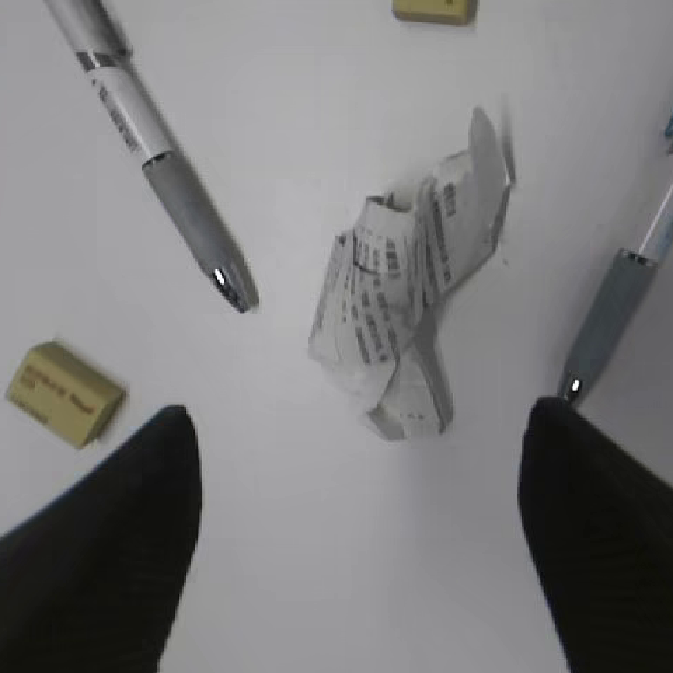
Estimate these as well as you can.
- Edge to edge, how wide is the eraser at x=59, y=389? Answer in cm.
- 3.3 cm.
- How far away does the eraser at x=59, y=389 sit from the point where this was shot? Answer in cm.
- 22.6 cm.
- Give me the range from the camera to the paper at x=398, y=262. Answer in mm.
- 175 mm.
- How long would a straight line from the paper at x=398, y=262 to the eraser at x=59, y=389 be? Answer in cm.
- 12.6 cm.
